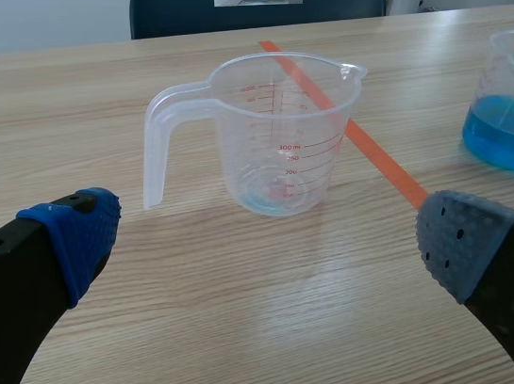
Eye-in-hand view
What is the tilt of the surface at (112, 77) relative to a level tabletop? 0 degrees
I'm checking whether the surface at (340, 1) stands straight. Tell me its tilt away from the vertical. 24 degrees
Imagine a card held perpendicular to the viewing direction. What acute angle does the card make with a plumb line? 40 degrees
